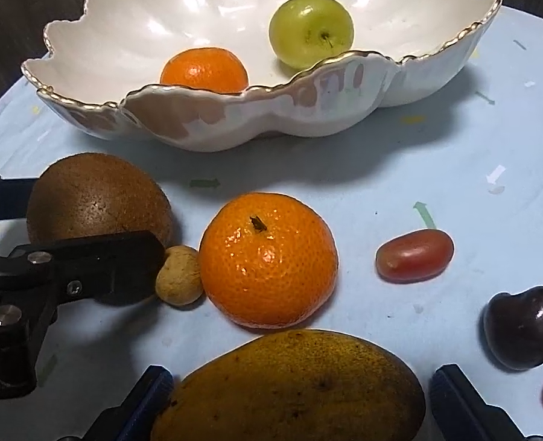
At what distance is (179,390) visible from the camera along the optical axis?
0.09m

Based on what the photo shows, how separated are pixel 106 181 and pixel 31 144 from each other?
6.36 inches

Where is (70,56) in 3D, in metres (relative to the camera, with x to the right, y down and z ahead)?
(-0.133, -0.112, 0.205)

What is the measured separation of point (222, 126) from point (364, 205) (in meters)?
0.07

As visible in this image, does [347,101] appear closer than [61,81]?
Yes

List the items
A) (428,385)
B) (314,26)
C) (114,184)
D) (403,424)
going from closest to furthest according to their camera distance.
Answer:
(403,424)
(428,385)
(114,184)
(314,26)

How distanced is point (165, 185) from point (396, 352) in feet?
0.43

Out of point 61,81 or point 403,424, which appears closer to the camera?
point 403,424

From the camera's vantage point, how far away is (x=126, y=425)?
7.6cm

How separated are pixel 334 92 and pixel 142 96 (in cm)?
6.3

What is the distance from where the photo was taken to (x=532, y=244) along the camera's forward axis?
0.426 ft

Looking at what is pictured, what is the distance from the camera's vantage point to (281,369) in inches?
3.45

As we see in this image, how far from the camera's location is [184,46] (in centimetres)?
26.6

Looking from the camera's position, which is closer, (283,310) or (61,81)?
(283,310)

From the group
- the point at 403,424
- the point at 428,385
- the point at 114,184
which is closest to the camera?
the point at 403,424

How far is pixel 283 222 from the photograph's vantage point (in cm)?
11.3

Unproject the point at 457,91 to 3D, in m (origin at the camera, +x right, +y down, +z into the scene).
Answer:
(0.111, -0.083, 0.200)

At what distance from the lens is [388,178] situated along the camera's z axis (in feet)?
0.53

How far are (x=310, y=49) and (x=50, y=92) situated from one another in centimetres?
13.1

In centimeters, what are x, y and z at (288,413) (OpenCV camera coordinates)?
(0.4, 4.5, 7.9)

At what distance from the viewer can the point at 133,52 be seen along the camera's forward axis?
25.2 centimetres

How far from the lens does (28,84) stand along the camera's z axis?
0.29m

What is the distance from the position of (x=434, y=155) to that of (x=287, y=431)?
14.4 cm
